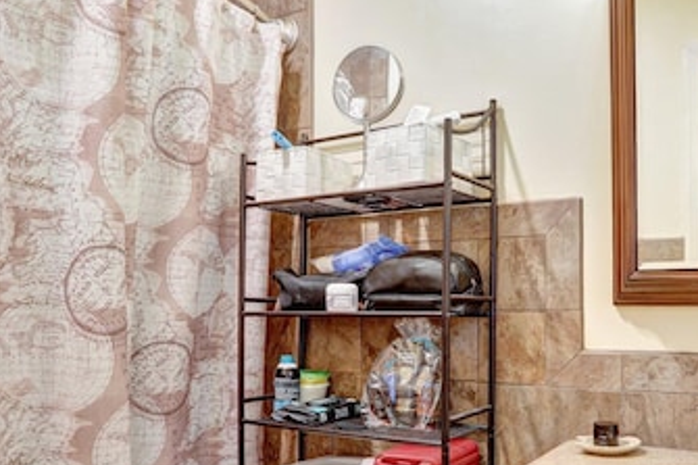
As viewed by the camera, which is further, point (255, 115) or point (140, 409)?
point (255, 115)

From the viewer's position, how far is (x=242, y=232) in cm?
174

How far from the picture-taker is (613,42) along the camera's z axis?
4.62ft

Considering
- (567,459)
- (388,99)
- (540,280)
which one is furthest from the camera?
(388,99)

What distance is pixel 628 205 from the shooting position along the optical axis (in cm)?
135

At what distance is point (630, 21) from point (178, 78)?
113cm

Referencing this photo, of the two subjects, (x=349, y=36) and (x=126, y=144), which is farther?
(x=349, y=36)

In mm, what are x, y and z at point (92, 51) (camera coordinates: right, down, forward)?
(-564, -397, 1544)

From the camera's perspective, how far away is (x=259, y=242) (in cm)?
187

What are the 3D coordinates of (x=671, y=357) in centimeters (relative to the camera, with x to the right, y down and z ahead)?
(70, 27, 126)

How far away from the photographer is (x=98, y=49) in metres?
1.55

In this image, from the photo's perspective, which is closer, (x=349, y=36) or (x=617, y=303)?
(x=617, y=303)

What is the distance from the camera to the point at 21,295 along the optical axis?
1.41 metres

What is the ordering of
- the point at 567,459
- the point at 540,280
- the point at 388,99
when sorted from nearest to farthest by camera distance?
1. the point at 567,459
2. the point at 540,280
3. the point at 388,99

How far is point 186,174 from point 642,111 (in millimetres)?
1143

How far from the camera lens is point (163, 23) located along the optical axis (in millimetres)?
1735

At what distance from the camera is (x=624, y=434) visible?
1.29m

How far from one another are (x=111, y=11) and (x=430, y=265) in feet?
3.07

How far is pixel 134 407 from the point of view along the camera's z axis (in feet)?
5.16

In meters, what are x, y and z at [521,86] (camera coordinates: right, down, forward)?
(0.43, -0.35, 1.54)

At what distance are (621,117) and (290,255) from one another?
102cm

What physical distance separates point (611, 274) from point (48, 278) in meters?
1.25

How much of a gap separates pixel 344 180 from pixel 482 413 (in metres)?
0.71
